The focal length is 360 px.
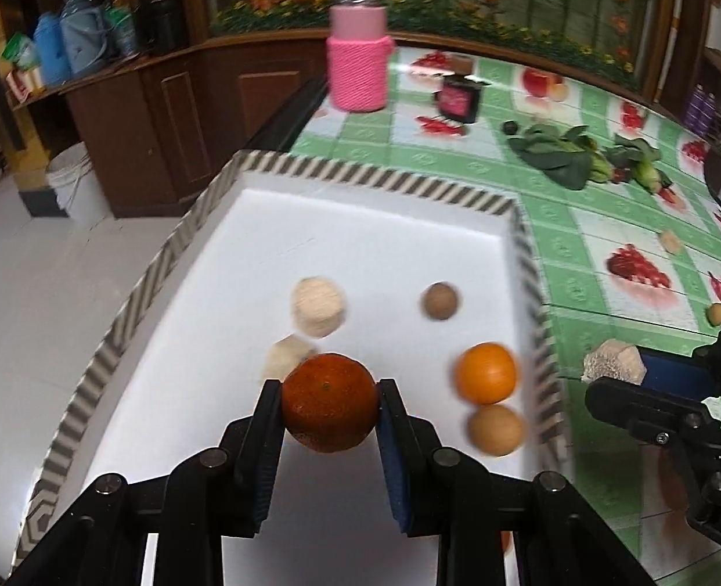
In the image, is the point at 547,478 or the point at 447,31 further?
the point at 447,31

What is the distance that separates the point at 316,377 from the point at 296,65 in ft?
4.239

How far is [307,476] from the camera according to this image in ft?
0.495

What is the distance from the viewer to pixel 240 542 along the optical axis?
0.414 feet

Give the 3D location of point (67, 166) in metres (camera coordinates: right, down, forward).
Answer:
(-1.397, -0.629, 1.218)

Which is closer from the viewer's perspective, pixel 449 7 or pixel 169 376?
pixel 169 376

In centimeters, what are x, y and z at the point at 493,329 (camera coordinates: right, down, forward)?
(8.4, 2.2, 21.4)

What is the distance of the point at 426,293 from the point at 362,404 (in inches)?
4.55

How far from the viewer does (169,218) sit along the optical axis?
1.426 metres

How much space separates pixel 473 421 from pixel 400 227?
15.4cm

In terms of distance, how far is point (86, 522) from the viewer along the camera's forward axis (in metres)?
0.046

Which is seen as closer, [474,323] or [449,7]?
[474,323]

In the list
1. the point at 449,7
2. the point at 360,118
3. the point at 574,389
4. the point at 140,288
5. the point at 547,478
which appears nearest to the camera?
the point at 547,478

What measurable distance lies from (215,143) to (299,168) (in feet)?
4.332

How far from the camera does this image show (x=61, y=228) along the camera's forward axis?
139.4 cm

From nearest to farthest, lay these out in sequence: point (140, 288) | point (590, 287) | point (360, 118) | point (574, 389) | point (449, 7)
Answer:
point (140, 288) → point (574, 389) → point (590, 287) → point (360, 118) → point (449, 7)

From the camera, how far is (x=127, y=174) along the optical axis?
1.247m

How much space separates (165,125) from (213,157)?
281mm

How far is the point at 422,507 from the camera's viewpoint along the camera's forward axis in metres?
0.069

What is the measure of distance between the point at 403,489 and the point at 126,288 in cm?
141.8

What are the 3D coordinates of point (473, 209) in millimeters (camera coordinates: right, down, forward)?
(87, -64, 261)

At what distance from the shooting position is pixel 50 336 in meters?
0.996

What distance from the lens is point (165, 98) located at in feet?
3.440
